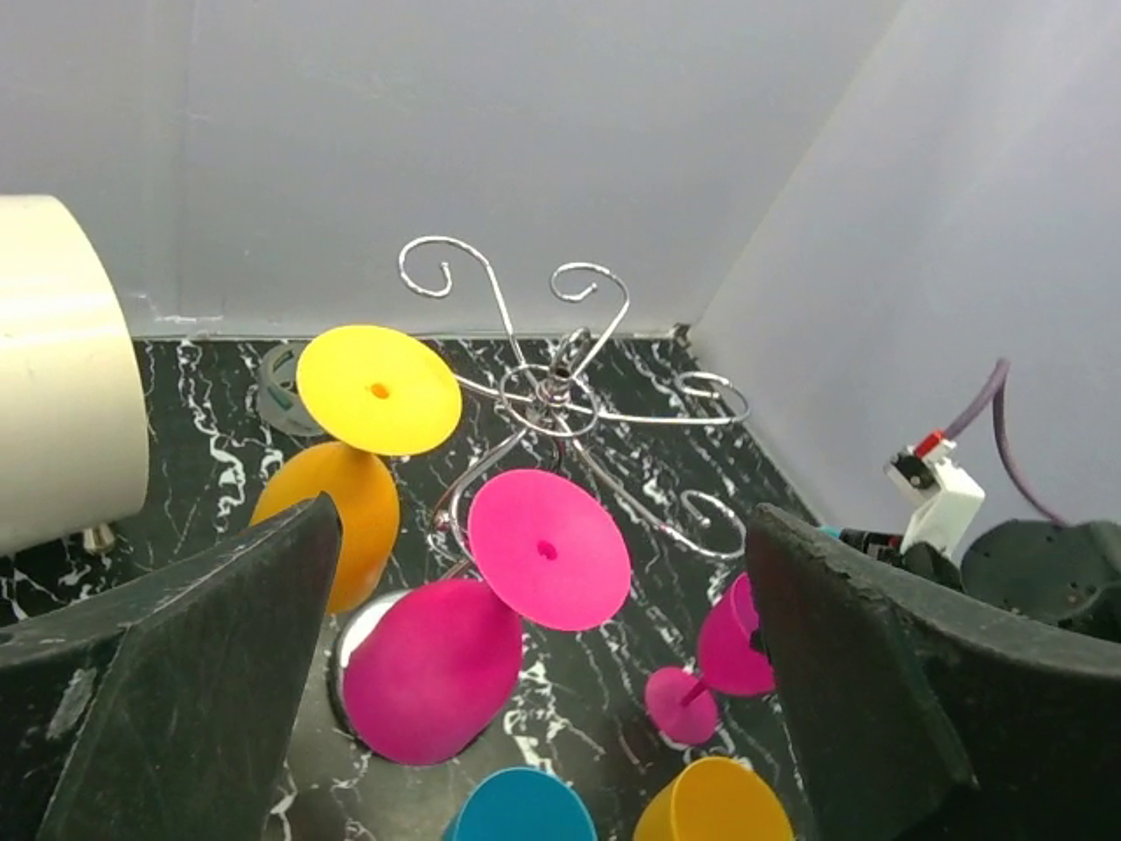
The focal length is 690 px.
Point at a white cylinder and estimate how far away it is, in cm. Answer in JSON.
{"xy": [72, 393], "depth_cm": 40.7}
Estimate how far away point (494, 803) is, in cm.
38.8
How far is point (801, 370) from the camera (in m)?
0.991
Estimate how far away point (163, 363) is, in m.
0.706
